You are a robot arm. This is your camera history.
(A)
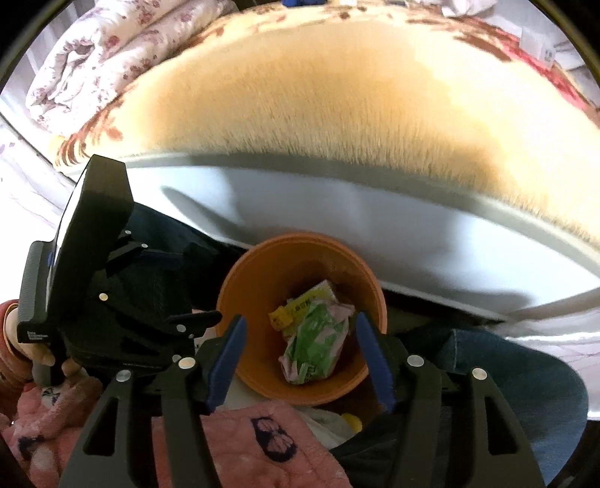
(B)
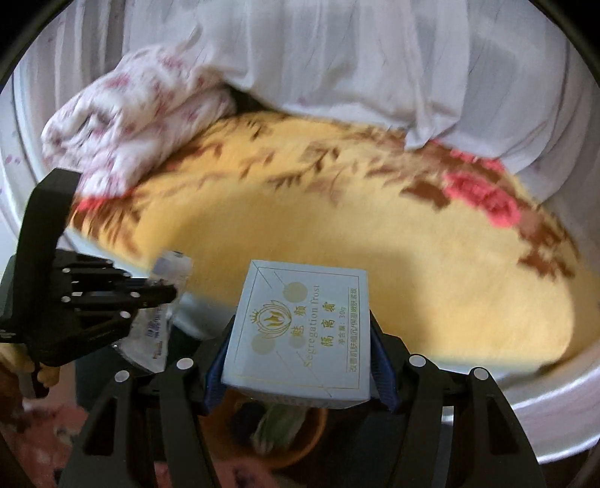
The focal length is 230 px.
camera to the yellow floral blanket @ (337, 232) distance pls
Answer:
10.1 in
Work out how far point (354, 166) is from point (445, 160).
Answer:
10.8 in
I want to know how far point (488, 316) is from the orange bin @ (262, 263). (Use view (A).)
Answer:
19.1 in
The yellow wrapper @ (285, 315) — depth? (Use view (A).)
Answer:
18.6 in
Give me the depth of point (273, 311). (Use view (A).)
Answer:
18.8 in
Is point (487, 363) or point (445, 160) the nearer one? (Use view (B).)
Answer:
point (487, 363)
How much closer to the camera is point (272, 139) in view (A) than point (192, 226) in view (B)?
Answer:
5.8 in
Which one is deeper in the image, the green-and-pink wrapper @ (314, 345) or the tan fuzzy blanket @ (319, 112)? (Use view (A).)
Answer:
the green-and-pink wrapper
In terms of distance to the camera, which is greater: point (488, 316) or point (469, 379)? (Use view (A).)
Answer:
point (488, 316)
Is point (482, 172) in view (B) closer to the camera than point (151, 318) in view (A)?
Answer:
no
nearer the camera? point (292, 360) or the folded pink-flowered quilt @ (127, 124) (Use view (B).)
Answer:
point (292, 360)
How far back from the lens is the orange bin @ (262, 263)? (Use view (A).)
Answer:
14.6 in
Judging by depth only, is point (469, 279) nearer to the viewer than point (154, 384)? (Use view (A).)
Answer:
no
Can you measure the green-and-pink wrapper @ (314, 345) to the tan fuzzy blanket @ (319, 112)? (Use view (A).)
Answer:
13.6 in
